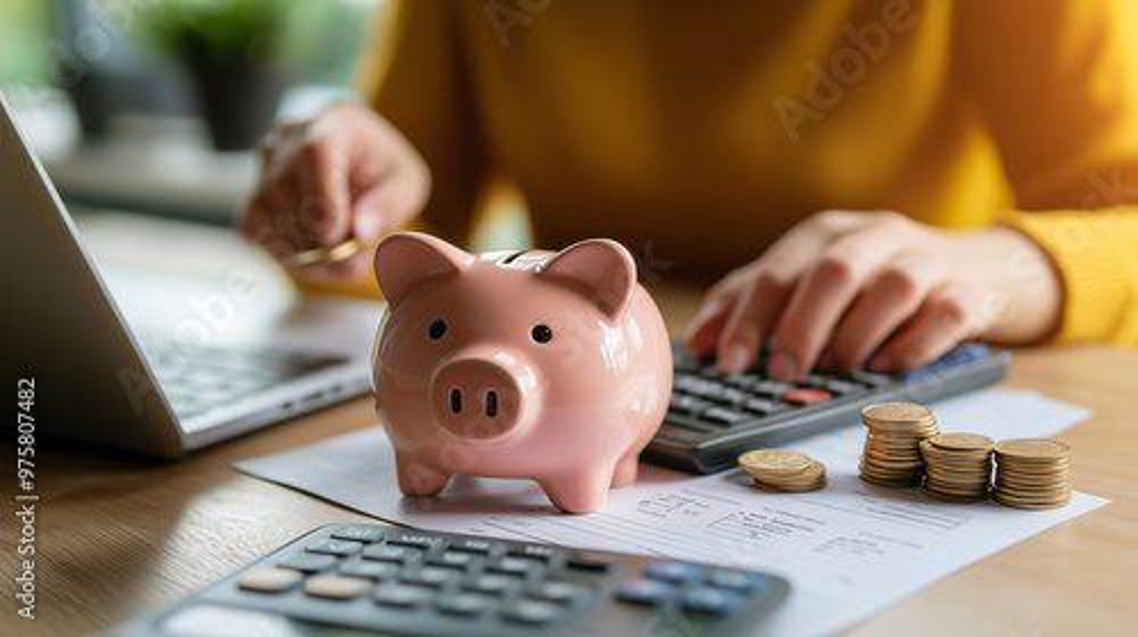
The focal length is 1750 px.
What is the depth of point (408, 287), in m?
0.651
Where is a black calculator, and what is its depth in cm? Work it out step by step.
Pixel: (793, 408)
Opposite edges: (656, 435), (1007, 362)
Size in pixels = √((1007 − 656)² + (435 − 362)²) = 359 px
True size ≈ 14.9 cm
Depth = focal length × true size / size in pixels = 1750 × 14.9 / 359 = 72.6 cm
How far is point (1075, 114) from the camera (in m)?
1.010
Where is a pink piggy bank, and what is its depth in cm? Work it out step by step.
Pixel: (517, 367)
Opposite edges: (381, 333), (668, 401)
Size in pixels = √((668 − 381)² + (401 − 333)²) = 295 px
True size ≈ 10.7 cm
Depth = focal length × true size / size in pixels = 1750 × 10.7 / 295 = 63.5 cm
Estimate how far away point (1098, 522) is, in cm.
63.0
